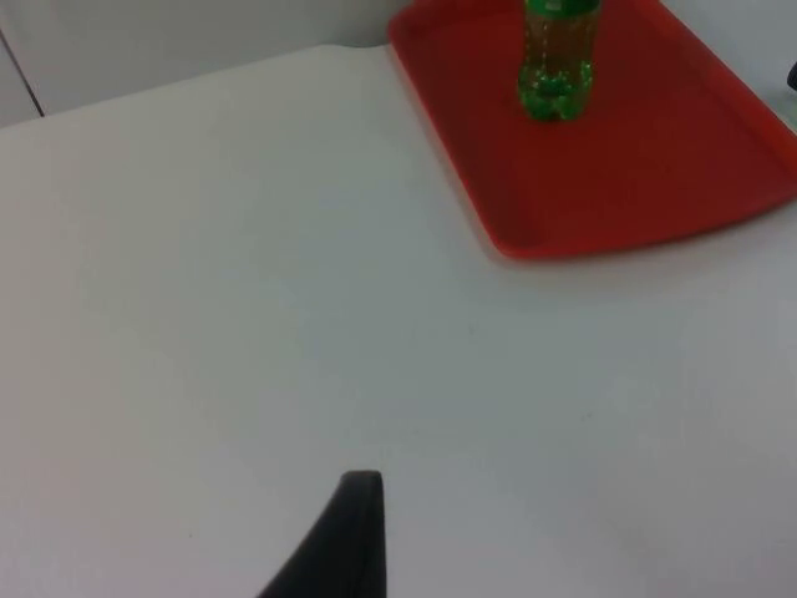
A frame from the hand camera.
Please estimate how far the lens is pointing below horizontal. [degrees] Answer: 48°
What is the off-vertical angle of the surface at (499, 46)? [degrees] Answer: 90°
